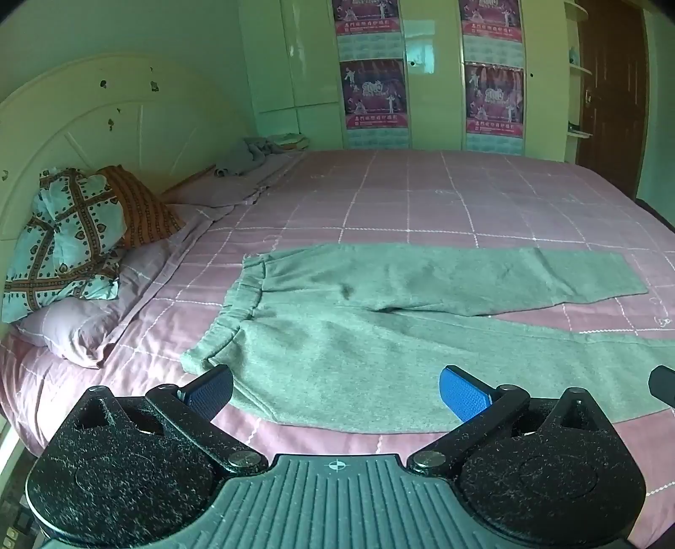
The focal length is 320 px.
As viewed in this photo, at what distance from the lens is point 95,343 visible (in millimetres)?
582

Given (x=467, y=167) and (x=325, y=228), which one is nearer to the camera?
(x=325, y=228)

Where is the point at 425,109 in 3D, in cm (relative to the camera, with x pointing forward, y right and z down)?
(167.1, 53.3, -114.5)

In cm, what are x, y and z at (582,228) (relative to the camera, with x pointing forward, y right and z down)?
(75.1, 76.0, -20.1)

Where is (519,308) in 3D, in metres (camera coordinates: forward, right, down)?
(0.567, 0.366, 0.033)

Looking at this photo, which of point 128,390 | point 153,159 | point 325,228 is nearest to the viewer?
point 128,390

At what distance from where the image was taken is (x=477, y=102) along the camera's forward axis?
1550 millimetres

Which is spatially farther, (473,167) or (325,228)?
(473,167)

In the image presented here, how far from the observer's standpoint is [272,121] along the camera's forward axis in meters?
1.909

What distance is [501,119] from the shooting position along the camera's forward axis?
61.97 inches

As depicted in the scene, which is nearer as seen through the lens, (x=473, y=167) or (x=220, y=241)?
(x=220, y=241)

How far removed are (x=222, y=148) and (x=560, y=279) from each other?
1663 mm

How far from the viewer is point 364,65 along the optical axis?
1553mm

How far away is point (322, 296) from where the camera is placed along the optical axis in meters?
0.655

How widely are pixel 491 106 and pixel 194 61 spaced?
1735mm

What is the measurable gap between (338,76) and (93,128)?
1.473 m

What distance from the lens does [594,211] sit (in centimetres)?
83.0

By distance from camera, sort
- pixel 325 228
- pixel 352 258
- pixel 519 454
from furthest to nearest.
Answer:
pixel 325 228 → pixel 352 258 → pixel 519 454

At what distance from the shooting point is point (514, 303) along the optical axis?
0.577m

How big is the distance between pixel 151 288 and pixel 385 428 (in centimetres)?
71.2

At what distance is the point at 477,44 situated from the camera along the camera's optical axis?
50.61 inches

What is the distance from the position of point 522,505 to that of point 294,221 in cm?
96.0

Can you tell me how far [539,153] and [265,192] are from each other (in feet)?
5.810
